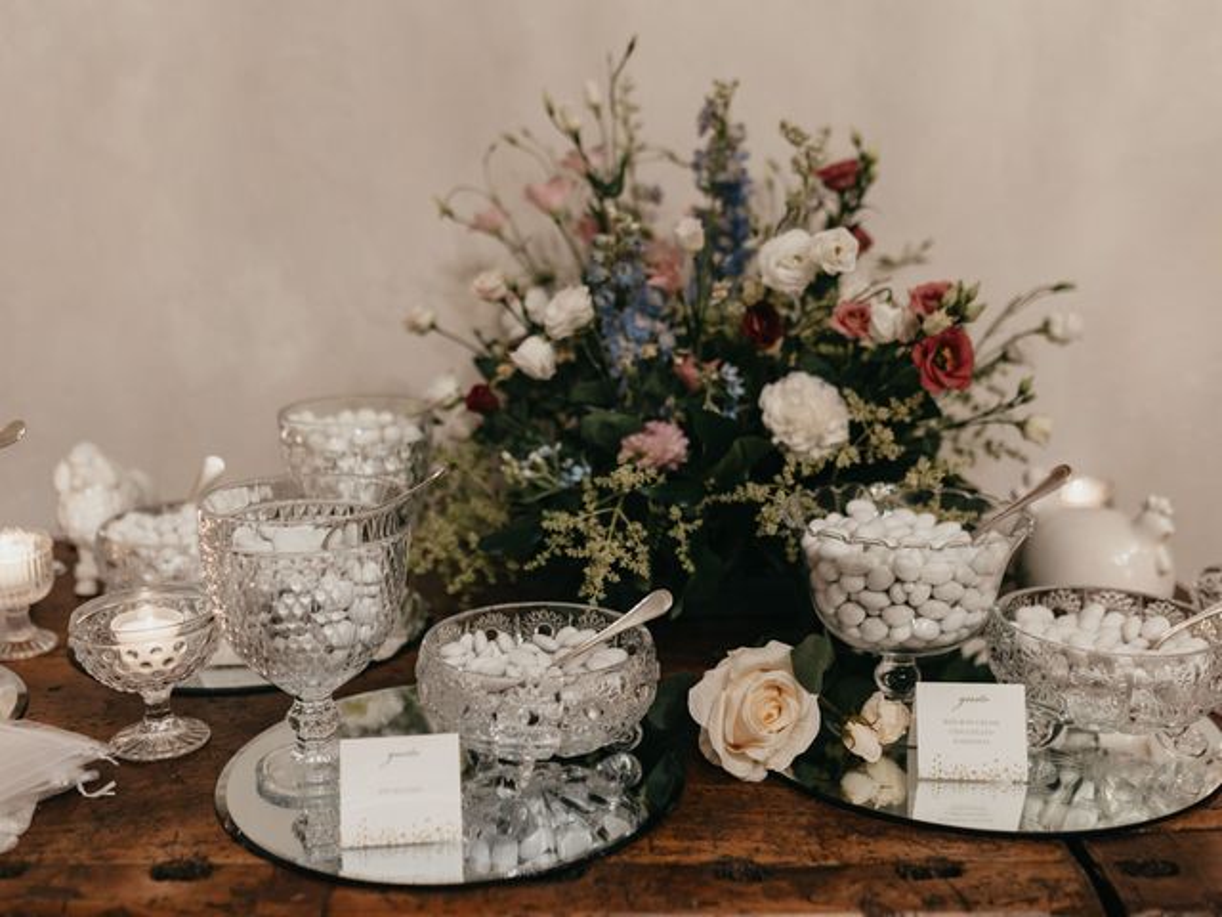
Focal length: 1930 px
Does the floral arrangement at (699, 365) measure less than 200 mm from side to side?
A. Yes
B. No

B.

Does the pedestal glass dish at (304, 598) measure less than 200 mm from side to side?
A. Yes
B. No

A.

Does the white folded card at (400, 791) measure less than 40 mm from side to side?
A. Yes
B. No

B.

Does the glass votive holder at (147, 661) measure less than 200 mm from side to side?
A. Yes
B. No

A.

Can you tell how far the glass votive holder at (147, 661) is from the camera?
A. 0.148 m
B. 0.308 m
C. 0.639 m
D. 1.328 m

D.

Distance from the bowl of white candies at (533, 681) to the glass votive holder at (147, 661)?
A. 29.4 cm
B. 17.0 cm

A.

